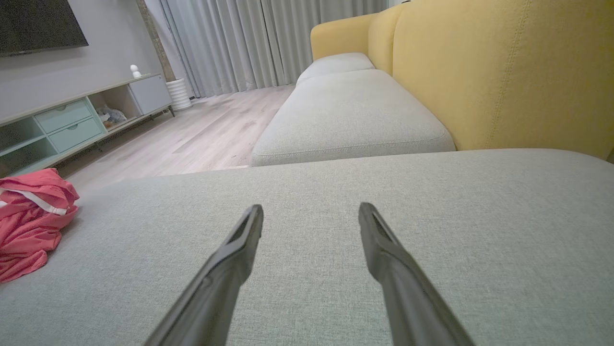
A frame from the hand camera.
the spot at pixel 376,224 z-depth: 0.09 metres
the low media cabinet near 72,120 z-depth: 1.76 metres
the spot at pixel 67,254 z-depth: 0.34 metres
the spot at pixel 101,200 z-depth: 0.49 metres
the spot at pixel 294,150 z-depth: 0.64 metres
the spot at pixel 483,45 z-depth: 0.49 metres
